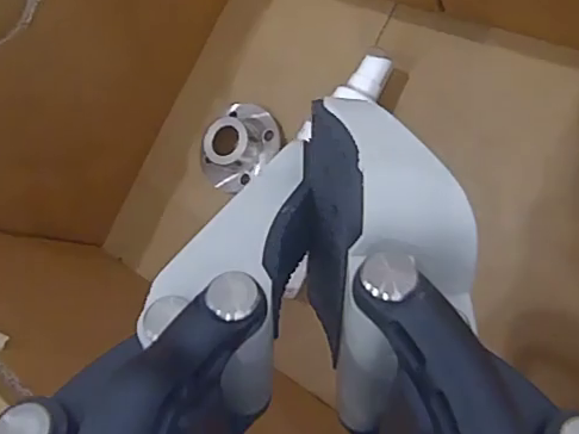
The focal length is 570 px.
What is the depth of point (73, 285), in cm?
28.5
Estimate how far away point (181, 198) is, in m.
0.36
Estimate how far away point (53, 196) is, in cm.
32.5
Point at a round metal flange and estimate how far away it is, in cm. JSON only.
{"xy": [241, 142], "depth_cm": 32.6}
